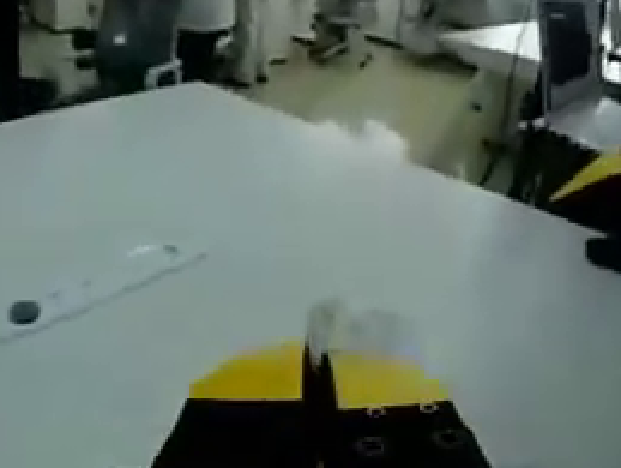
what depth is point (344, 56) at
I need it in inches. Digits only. 186.0
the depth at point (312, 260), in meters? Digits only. 0.655
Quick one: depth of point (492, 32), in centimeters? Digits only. 247.6
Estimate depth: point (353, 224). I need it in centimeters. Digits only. 73.8
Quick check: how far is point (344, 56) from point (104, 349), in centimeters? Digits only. 465.5
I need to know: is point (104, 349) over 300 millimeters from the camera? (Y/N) Y.
